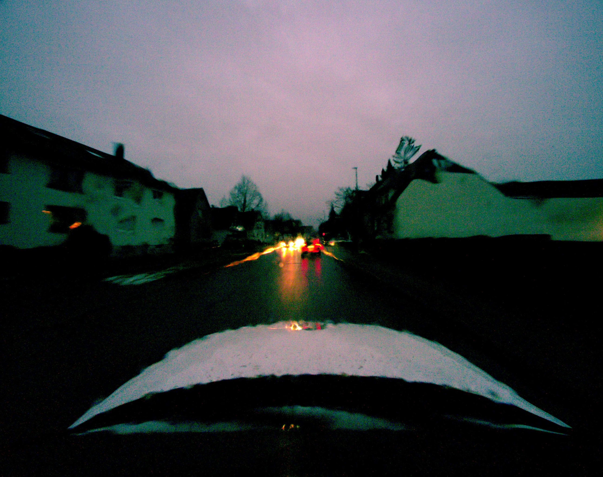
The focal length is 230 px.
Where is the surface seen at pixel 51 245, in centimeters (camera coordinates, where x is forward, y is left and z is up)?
(1435, 1614, -52)

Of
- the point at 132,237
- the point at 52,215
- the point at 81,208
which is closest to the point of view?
the point at 52,215

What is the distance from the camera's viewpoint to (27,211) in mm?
13254

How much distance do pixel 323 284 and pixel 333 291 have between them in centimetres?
83

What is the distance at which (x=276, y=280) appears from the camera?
27.9 feet

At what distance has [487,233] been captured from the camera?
68.5 ft

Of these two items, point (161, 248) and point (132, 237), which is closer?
point (132, 237)

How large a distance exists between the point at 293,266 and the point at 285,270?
1.11 metres

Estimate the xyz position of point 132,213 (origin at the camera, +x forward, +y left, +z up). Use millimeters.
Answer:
(20027, 15385, 2059)

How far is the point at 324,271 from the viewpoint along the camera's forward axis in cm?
1057

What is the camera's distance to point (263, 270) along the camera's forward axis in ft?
36.3

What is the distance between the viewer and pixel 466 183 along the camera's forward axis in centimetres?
2117

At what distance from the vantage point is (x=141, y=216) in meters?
20.9

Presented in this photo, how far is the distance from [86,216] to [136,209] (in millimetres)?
4179

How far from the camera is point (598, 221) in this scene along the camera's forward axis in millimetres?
19916

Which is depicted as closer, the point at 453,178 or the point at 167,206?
the point at 453,178

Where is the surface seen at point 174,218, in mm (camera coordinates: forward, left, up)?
(25090, 14642, 2065)

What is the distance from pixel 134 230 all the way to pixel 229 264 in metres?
12.1

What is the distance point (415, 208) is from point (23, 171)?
28.4 m

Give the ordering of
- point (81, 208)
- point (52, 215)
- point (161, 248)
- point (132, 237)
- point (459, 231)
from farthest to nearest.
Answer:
point (161, 248) > point (459, 231) > point (132, 237) > point (81, 208) > point (52, 215)

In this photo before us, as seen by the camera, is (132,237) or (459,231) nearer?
(132,237)

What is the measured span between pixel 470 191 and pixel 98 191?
103 feet

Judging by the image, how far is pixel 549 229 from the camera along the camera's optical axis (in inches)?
800
